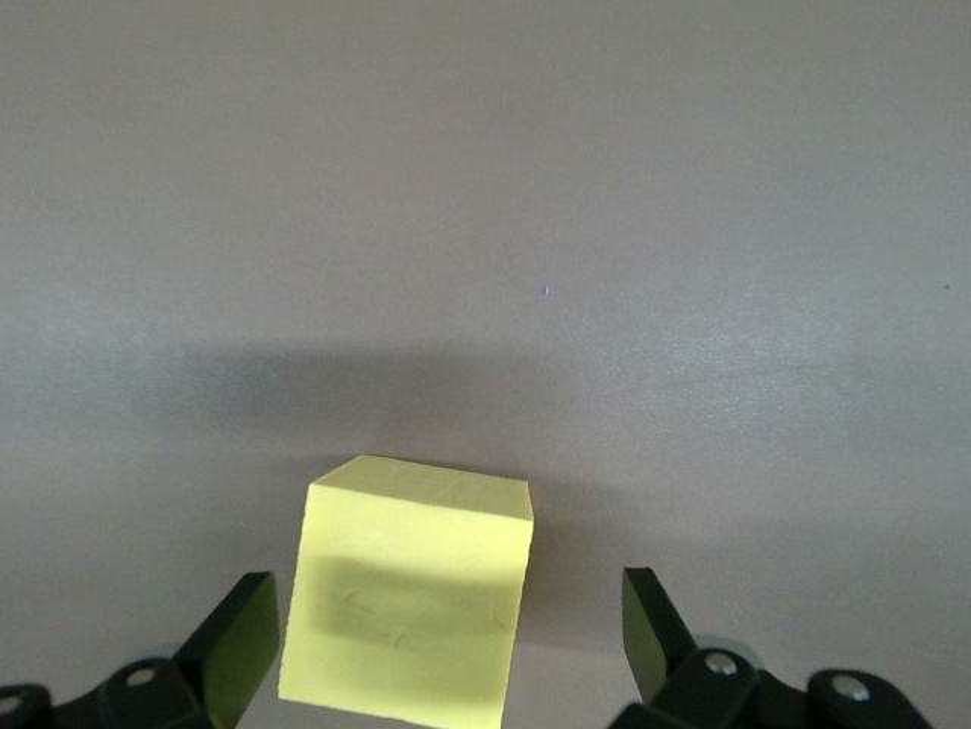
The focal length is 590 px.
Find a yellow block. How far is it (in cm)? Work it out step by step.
Location: (413, 555)
Endpoints: (296, 574), (518, 610)
Size in pixels = √((518 - 296)² + (610 - 574)²) = 225 px
Physical size ≈ 6.1 cm
Depth = focal length · physical size / size in pixels = 590 · 6.1 / 225 = 16.0 cm
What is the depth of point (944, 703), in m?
0.212
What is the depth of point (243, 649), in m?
0.129
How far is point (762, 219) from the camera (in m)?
0.217
